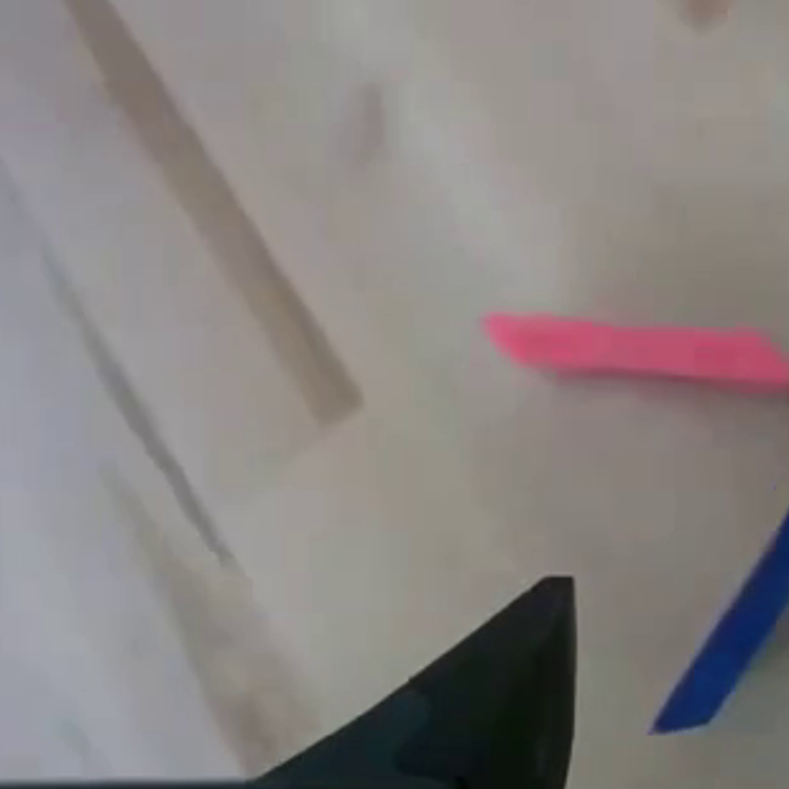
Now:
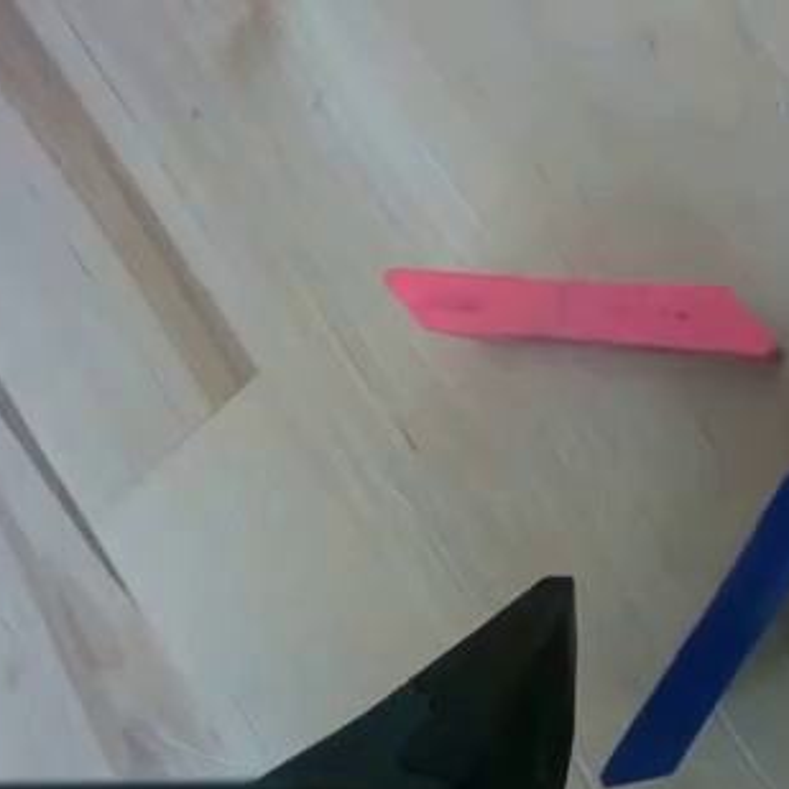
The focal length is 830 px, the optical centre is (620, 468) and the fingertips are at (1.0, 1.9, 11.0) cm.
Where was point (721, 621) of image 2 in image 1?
[750, 601]
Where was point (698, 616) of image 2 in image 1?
[733, 595]
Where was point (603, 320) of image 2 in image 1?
[661, 356]
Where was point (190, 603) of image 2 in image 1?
[298, 593]
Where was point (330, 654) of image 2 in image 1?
[418, 635]
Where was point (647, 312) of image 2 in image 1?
[697, 351]
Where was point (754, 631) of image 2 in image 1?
[774, 612]
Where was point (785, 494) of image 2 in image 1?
out of view
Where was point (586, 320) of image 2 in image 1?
[646, 356]
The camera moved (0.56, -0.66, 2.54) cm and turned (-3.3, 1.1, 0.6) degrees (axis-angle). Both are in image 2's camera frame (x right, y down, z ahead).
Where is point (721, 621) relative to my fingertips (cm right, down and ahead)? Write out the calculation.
Same point in image 1: (750, 601)
Lens distortion: small
Without the rotation = (750, 601) rotated by (3.3, -1.1, -0.6) degrees = (734, 551)
Parallax in y = 551 − 621 = -70 px
Pixels from centre = 551 − 468 = 83 px
Depth = (focal length × move down − pixels from centre × move ahead) / parallax = (830 × (-0.66) − 83 × 2.54) / (-70) = (-547.8 − 210.82) / (-70) = -758.62 / (-70) = 10.8 cm
Right of the camera = (x − centre x) × depth / focal length = (721 − 620) × 10.8 / 830 = 1.3 cm
Down from the camera = (y − centre y) × depth / focal length = (621 − 468) × 10.8 / 830 = 2.0 cm
Offset = (right, down, depth) − fingertips = (1.3, 2.0, 10.8) − (1.0, 1.9, 11.0) = (0.3, 0.1, -0.2) cm
Between the fingers? yes
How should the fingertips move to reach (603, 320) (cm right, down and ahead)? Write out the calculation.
Same point in image 1: (661, 356)
Lens distortion: small
Without the rotation = (661, 356) rotated by (3.3, -1.1, -0.6) degrees = (644, 307)
Parallax in x = 644 − 603 = 41 px
Pixels from centre = 644 − 620 = 24 px
Depth = (focal length × move right − pixels from centre × move ahead) / parallax = (830 × 0.56 − 24 × 2.54) / 41 = (464.8 − 60.96) / 41 = 403.84 / 41 = 9.8 cm
Right of the camera = (x − centre x) × depth / focal length = (603 − 620) × 9.8 / 830 = -0.2 cm
Down from the camera = (y − centre y) × depth / focal length = (320 − 468) × 9.8 / 830 = -1.7 cm
Offset = (right, down, depth) − fingertips = (-0.2, -1.7, 9.8) − (1.0, 1.9, 11.0) = (-1.2, -3.6, -1.2) cm
Between the fingers? no
